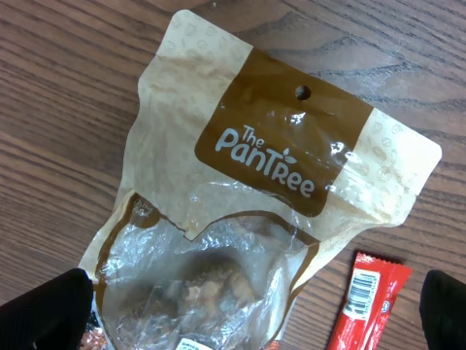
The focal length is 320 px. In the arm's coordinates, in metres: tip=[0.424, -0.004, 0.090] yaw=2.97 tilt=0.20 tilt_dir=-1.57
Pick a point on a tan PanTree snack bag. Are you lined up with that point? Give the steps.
Tan PanTree snack bag: at (272, 166)
Where the gripper would land: (255, 208)
Offset right in the image ≈ 0.007 m
Offset up in the image ≈ 0.022 m
Image right, in the arm's axes = (cos(yaw), sin(yaw)) = (cos(2.97), sin(2.97)) = (-0.985, 0.171)
Image up, in the arm's axes = (-sin(yaw), cos(yaw)) = (-0.171, -0.985)
Move = offset right × image right + offset up × image up = 0.007 × (-0.985, 0.171) + 0.022 × (-0.171, -0.985) = (-0.011, -0.020) m
New position = tip + move = (0.424, -0.004) + (-0.011, -0.020) = (0.413, -0.024) m
Distance to move = √((-0.011)² + (-0.020)²) = 0.023 m
Lined up (within 0.02 m)? 0.023 ≥ 0.02, so no
